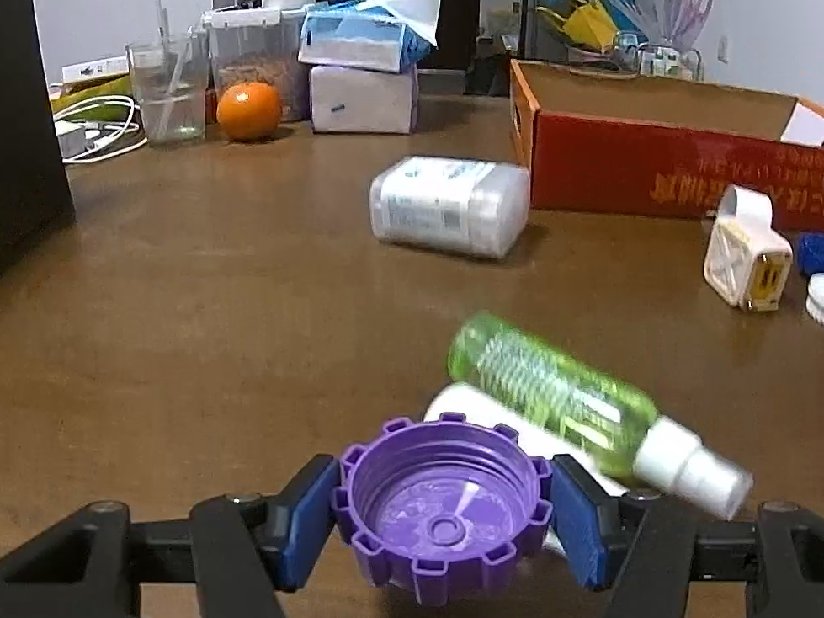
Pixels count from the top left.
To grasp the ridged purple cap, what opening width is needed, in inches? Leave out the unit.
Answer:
1.8
